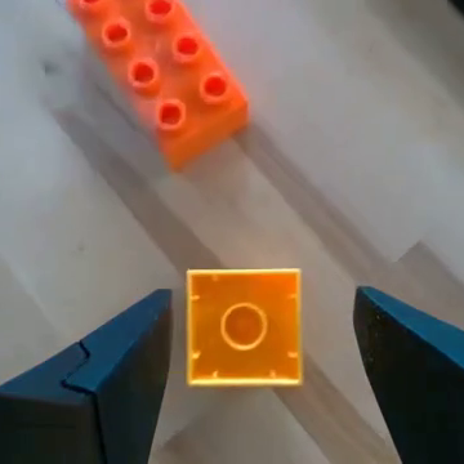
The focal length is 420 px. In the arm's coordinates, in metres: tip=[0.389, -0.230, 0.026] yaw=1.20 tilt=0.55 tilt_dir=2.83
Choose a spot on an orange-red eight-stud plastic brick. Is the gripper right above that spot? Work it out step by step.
Orange-red eight-stud plastic brick: pixel (161, 75)
Going straight down, the gripper lands at: (267, 303)
Error right in the picture ≈ -0.033 m
Error up in the picture ≈ 0.071 m
Picture right, in the arm's axes = (cos(yaw), sin(yaw)) = (cos(1.20), sin(1.20)) = (0.362, 0.932)
Picture up, in the arm's axes = (-sin(yaw), cos(yaw)) = (-0.932, 0.362)
Move = error right × picture right + error up × picture up = -0.033 × (0.362, 0.932) + 0.071 × (-0.932, 0.362) = (-0.078, -0.005) m
New position = tip + move = (0.389, -0.230) + (-0.078, -0.005) = (0.311, -0.235) m
Distance to move = √((-0.078)² + (-0.005)²) = 0.078 m
Lined up (within 0.02 m)? 0.078 ≥ 0.02, so no
